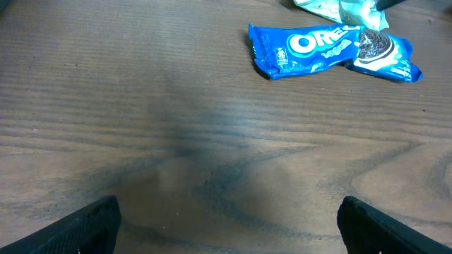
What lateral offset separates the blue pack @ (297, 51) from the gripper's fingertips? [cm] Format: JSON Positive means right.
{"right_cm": 6.7}
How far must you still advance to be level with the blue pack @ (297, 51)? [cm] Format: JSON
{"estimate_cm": 15.5}
